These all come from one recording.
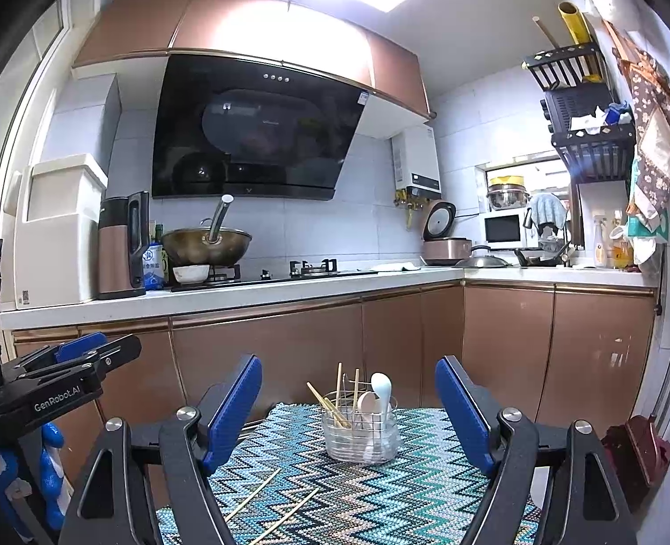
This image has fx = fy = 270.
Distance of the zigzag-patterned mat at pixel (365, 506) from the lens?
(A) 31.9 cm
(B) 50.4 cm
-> (A)
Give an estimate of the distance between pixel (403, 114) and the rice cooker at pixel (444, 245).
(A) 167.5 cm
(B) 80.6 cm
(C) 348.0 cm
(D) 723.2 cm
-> (B)
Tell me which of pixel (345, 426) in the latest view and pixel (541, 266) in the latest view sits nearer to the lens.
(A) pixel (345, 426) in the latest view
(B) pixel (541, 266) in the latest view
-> (A)
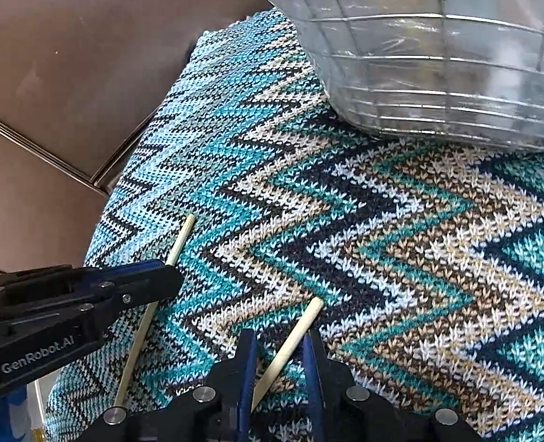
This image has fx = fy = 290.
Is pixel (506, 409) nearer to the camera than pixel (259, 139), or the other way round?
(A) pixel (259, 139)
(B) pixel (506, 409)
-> (B)
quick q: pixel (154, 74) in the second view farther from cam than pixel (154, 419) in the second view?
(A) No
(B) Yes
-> (B)
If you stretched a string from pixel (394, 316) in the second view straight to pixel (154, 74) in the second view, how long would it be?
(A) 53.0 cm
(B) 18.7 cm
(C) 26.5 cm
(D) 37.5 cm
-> (D)
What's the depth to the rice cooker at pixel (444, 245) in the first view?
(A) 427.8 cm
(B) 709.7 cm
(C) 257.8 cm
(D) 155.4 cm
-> (D)
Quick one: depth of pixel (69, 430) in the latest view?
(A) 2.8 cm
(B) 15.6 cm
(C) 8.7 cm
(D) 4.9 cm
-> (B)
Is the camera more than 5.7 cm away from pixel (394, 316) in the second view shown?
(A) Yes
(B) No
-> (A)
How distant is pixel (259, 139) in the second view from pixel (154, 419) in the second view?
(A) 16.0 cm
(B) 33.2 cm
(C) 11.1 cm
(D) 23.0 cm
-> (A)
